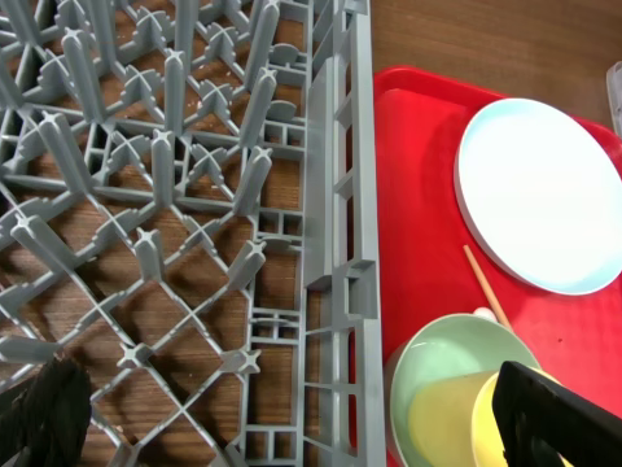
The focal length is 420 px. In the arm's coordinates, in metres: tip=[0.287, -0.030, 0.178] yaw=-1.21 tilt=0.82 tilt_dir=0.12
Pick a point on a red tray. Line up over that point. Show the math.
Red tray: at (598, 335)
Where the gripper would land: (218, 379)
Offset right in the image: about 0.322 m
Offset up in the image: about 0.039 m
Image right, in the arm's axes = (cos(yaw), sin(yaw)) = (cos(-1.21), sin(-1.21)) = (0.353, -0.936)
Image up, in the arm's axes = (-sin(yaw), cos(yaw)) = (0.936, 0.353)
Move = offset right * image right + offset up * image up = 0.322 * (0.353, -0.936) + 0.039 * (0.936, 0.353) = (0.150, -0.288) m
Goal = tip + move = (0.287, -0.030) + (0.150, -0.288) = (0.437, -0.318) m
Distance to move = sqrt(0.150^2 + (-0.288)^2) = 0.325 m
Lined up already (within 0.02 m)? 0.325 >= 0.02, so no
